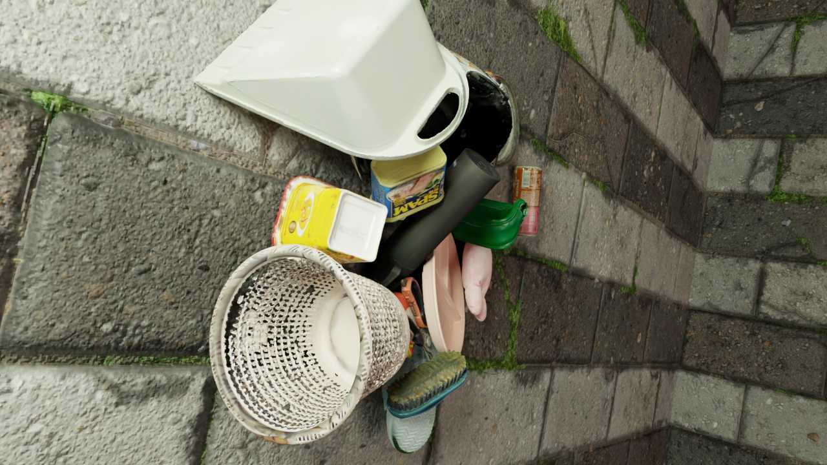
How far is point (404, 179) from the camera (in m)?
0.760
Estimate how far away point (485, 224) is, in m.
1.041
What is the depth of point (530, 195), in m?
1.228
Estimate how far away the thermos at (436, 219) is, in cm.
87.7
